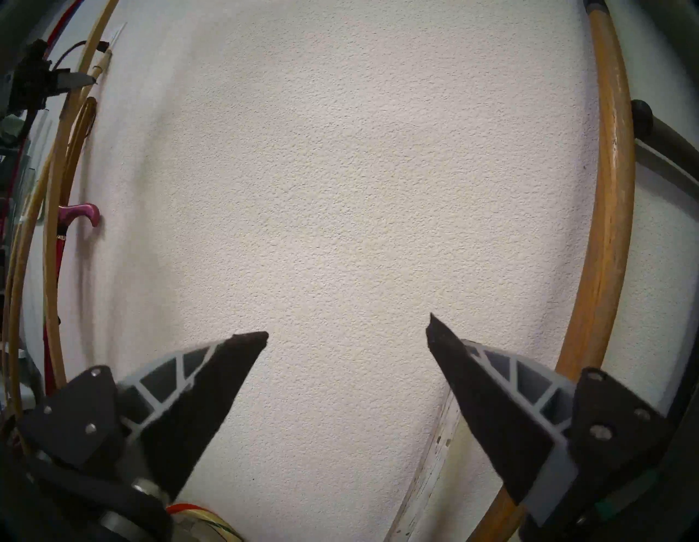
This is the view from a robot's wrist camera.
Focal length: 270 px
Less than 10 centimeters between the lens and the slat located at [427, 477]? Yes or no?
No

